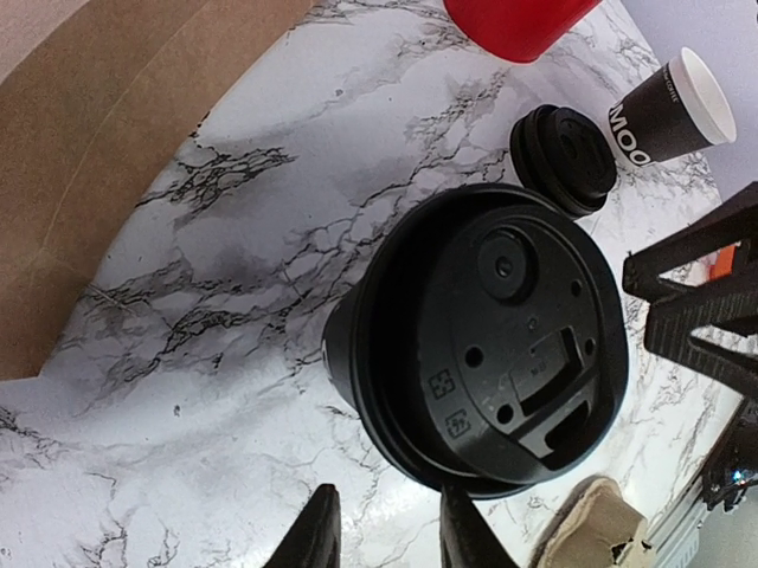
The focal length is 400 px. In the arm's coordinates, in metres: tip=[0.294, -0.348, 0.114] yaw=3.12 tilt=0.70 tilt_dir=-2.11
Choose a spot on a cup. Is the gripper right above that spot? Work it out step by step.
Cup: at (678, 115)
Spot straight below the gripper: (311, 431)
Gap right in the picture ≈ 0.257 m
Gap up in the picture ≈ 0.209 m
Picture right, in the arm's axes = (cos(yaw), sin(yaw)) = (cos(3.12), sin(3.12)) = (-1.000, 0.022)
Picture up, in the arm's axes = (-sin(yaw), cos(yaw)) = (-0.022, -1.000)
Move = gap right × picture right + gap up × picture up = 0.257 × (-1.000, 0.022) + 0.209 × (-0.022, -1.000) = (-0.262, -0.203) m
Goal = tip + move = (0.294, -0.348) + (-0.262, -0.203) = (0.032, -0.551) m
Distance to move = √((-0.262)² + (-0.203)²) = 0.331 m
Lined up (within 0.02 m)? 0.331 ≥ 0.02, so no
